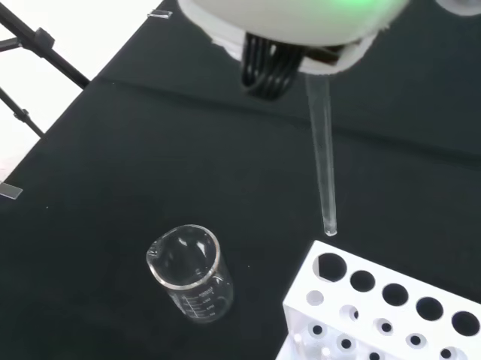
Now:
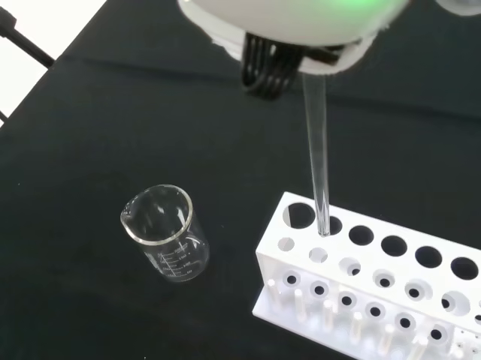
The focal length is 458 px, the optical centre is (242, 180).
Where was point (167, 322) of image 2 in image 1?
out of view
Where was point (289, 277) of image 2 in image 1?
[315, 327]
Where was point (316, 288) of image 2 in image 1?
[343, 341]
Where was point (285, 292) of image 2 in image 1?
[310, 345]
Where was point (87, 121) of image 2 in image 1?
[118, 146]
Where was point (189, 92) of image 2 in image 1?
[220, 122]
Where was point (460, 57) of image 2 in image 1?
out of view
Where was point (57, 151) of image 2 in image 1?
[87, 176]
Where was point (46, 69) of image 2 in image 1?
[80, 90]
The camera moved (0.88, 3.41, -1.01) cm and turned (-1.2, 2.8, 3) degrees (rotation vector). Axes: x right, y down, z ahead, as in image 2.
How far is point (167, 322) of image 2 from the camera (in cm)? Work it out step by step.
In image 1: out of view, so can't triangulate
Depth ≈ 48.7 cm
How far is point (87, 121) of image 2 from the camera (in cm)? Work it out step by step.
In image 1: (118, 146)
Lens distortion: small
With the camera's turn undone = (118, 146) rotated by (1.2, -2.8, -3) degrees = (92, 143)
Shift in y = 143 − 121 = 22 px
Pixels from centre = 143 − 180 = -37 px
Depth = (focal length × move down − pixels from centre × move ahead) / shift = (458 × 3.41 − (-37) × (-1.01)) / 22 = (1561.78 − 37.37) / 22 = 1524.41 / 22 = 69.3 cm
